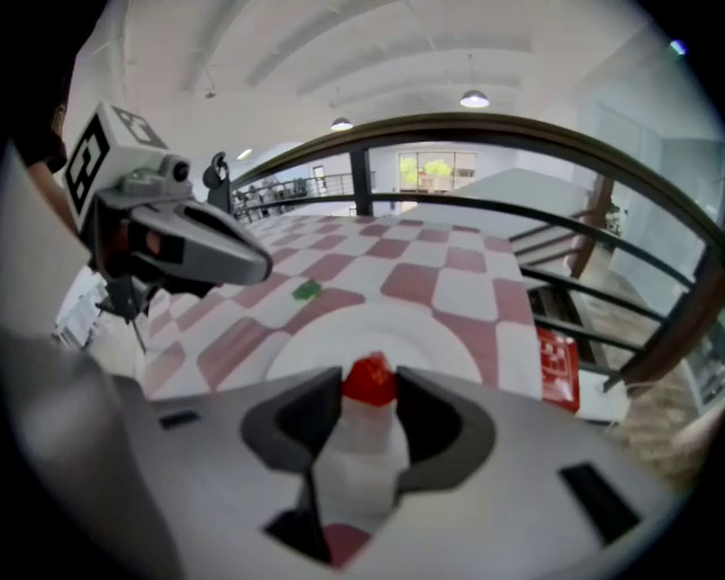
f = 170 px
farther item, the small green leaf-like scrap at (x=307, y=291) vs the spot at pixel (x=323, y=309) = small green leaf-like scrap at (x=307, y=291)
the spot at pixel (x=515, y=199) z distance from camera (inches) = 51.5
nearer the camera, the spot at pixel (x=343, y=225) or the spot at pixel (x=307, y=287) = spot at pixel (x=307, y=287)
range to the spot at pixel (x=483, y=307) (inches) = 7.5
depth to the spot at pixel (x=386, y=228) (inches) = 17.3
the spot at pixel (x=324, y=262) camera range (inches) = 12.4
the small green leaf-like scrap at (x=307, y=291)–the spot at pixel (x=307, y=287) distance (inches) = 0.4
